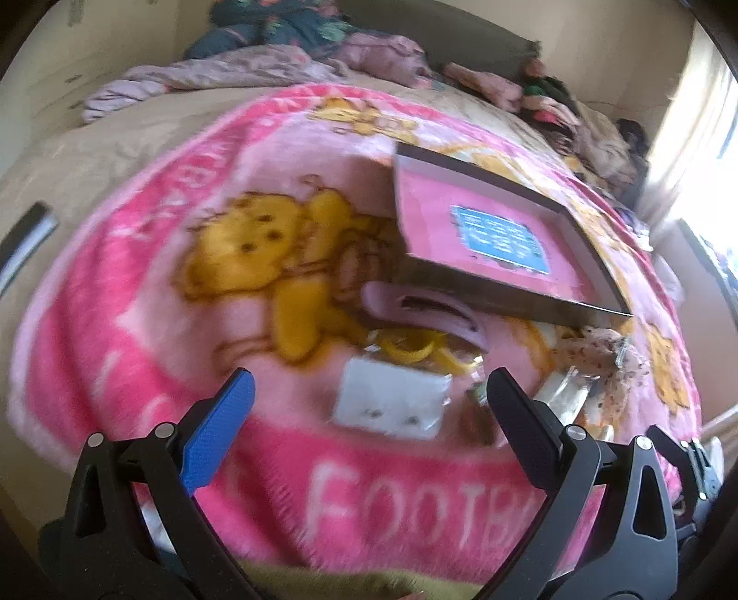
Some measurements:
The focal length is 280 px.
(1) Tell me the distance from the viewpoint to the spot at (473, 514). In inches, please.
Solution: 5.4 in
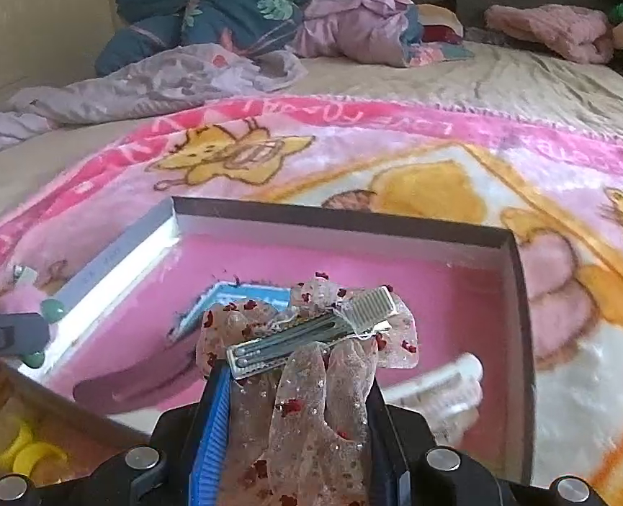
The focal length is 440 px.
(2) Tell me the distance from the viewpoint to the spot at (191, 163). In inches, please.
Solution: 21.9 in
